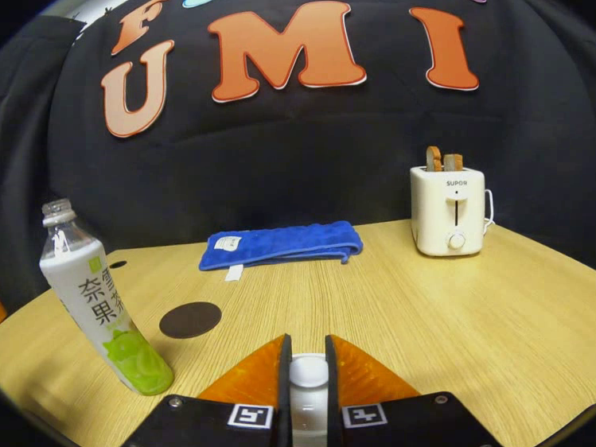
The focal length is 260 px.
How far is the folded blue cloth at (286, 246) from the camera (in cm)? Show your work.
True size: about 35.6 cm
Edges: (202, 254), (361, 240)
Size in pixels = sqrt((361 - 202)^2 + (254 - 240)^2) = 160 px
Distance from the camera = focal length * true size / size in pixels = 260 * 35.6 / 160 = 57.9 cm
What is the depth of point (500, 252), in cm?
38.2
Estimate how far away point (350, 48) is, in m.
0.47
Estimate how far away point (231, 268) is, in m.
0.50
